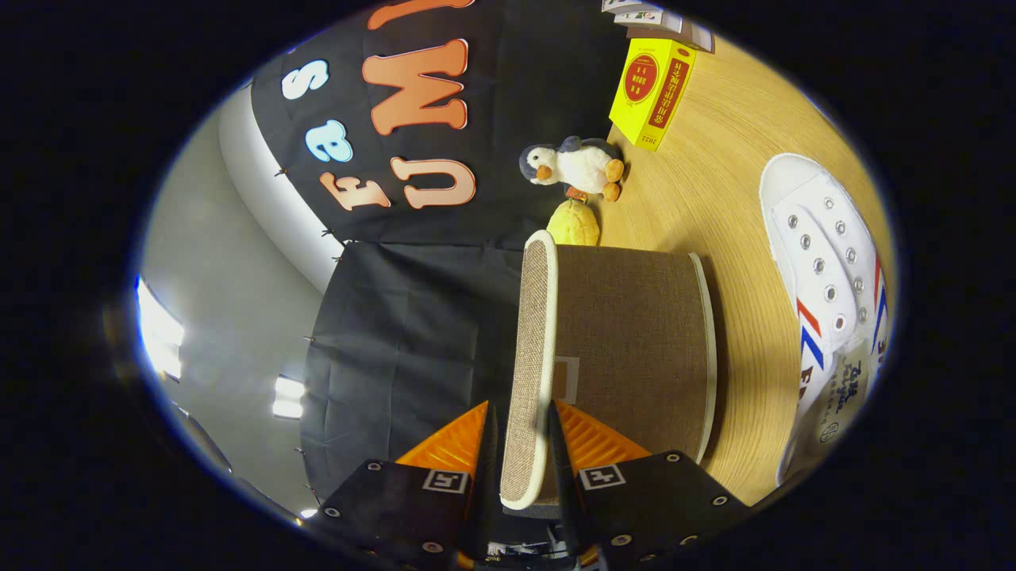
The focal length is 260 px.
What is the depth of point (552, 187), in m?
0.824
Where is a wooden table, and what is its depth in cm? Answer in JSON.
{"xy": [713, 198], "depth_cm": 21.0}
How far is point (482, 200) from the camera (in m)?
0.927
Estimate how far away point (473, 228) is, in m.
1.111
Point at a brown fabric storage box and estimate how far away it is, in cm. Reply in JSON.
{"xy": [636, 349], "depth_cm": 16.6}
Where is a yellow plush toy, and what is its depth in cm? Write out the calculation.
Pixel: (572, 224)
Edges: (549, 221), (597, 223)
Size in the image = sqrt((597 - 549)^2 + (223 - 221)^2) = 48 px
Real size ≈ 11.3 cm
Distance from the camera = focal length * real size / size in the image = 260 * 11.3 / 48 = 61.2 cm
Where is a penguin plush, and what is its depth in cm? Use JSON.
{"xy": [572, 165], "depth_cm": 45.6}
